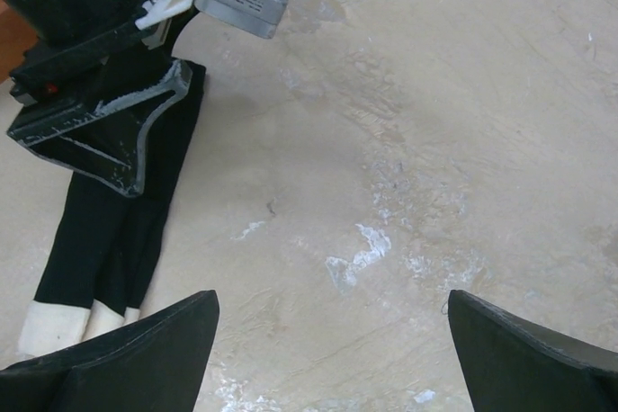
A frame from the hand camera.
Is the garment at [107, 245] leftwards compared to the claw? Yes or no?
Yes
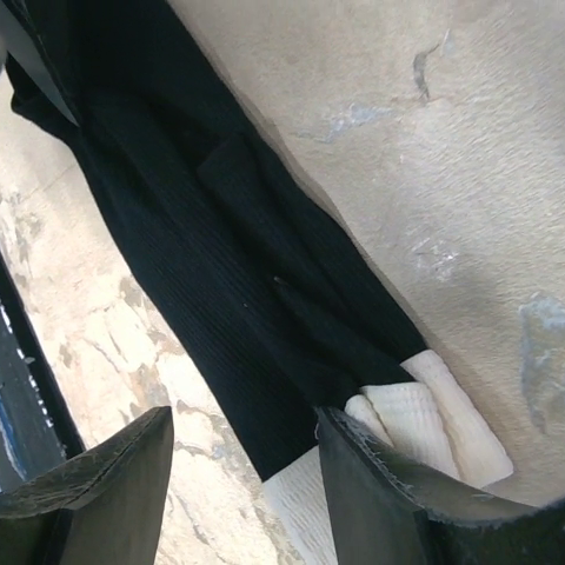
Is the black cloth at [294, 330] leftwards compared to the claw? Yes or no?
No
